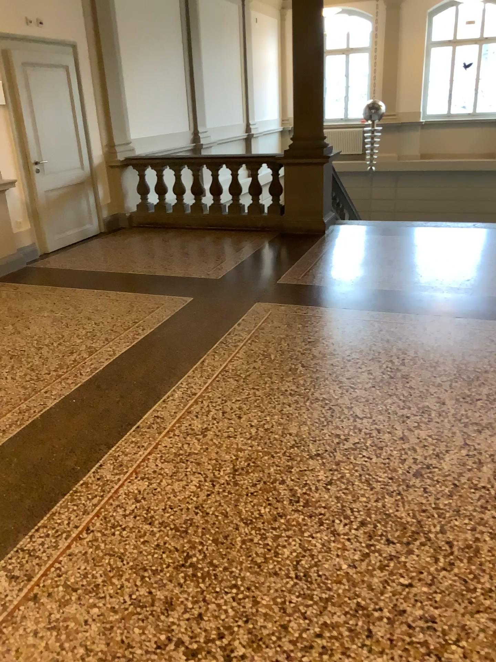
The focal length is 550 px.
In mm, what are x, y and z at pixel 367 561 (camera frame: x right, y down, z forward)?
(413, 817, 1888)

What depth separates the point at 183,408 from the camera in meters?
2.89

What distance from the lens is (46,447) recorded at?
8.59 ft

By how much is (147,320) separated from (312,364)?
4.64ft

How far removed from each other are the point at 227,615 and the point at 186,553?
12.0 inches

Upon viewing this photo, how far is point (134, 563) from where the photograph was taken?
1.92 m

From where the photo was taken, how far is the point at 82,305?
451cm

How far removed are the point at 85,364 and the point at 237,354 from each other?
958mm

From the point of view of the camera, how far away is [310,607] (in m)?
1.72

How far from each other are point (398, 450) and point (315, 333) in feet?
4.49

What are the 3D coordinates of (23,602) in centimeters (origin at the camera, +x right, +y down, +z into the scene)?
(-73, 91, 180)

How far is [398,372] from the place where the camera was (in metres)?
3.17

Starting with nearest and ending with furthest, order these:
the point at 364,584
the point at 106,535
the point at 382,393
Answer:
the point at 364,584 < the point at 106,535 < the point at 382,393

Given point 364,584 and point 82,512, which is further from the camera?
point 82,512

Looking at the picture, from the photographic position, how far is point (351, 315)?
4004 millimetres

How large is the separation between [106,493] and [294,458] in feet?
2.71

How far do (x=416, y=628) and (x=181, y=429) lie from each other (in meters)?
1.41

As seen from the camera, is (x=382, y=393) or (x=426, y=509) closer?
(x=426, y=509)

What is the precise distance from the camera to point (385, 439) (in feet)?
8.40

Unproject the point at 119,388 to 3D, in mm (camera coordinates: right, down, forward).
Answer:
(-732, 366, 3133)

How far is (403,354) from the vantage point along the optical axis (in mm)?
3389

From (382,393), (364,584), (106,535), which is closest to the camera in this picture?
(364,584)
